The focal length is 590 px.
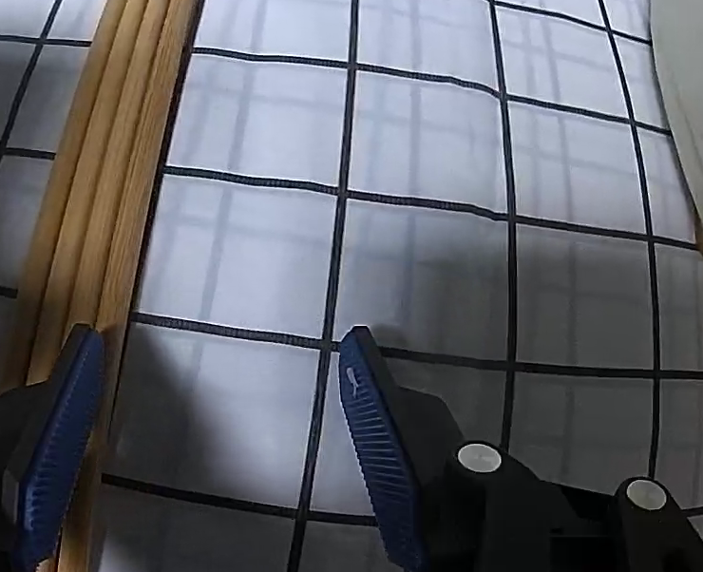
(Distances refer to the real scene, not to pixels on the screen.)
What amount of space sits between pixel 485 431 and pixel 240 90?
0.361ft

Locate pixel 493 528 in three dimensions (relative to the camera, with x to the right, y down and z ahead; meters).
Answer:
(0.020, 0.032, 0.072)

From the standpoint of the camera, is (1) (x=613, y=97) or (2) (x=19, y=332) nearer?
(2) (x=19, y=332)

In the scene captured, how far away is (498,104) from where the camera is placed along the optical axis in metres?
0.164

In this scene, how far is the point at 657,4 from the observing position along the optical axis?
0.548 ft

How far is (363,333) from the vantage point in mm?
124

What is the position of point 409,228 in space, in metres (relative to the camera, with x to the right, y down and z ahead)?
(0.015, -0.014, 0.148)

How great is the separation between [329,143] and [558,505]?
0.350ft

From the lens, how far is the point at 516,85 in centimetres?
16.8

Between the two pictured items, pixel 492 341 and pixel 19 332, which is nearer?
pixel 19 332

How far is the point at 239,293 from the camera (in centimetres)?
13.7

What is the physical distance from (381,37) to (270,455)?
0.121m

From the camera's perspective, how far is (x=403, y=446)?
8.9cm

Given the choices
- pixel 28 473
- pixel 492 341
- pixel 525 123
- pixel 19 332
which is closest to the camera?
pixel 28 473

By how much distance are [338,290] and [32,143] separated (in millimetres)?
92

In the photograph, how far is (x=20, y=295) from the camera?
0.125 metres

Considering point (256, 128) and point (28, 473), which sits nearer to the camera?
point (28, 473)

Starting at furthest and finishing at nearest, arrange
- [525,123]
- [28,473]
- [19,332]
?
[525,123]
[19,332]
[28,473]

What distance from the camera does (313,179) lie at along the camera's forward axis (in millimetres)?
148

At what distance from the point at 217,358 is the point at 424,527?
71 mm

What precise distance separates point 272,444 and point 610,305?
9.7 centimetres

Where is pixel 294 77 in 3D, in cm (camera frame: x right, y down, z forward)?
(-1.5, -5.8, 15.6)

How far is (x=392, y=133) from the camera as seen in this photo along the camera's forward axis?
155mm
